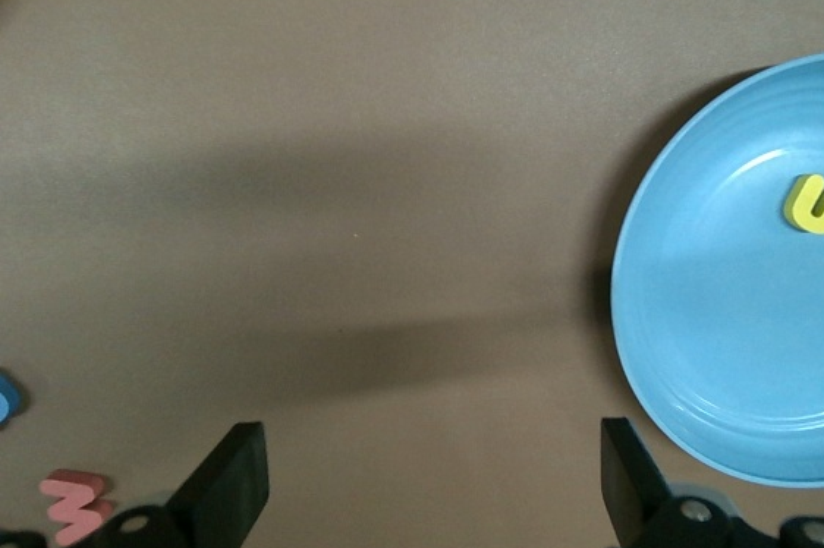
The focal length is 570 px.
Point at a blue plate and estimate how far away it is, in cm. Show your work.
Location: (777, 343)
Opposite edges: (774, 68), (774, 484)
Apparent size = 484 - 68 = 416 px
Real size ≈ 18.9 cm
Depth = focal length · real size / apparent size = 570 · 18.9 / 416 = 25.9 cm
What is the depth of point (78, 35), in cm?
23.9
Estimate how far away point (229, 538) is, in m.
0.125
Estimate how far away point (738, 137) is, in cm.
24.8
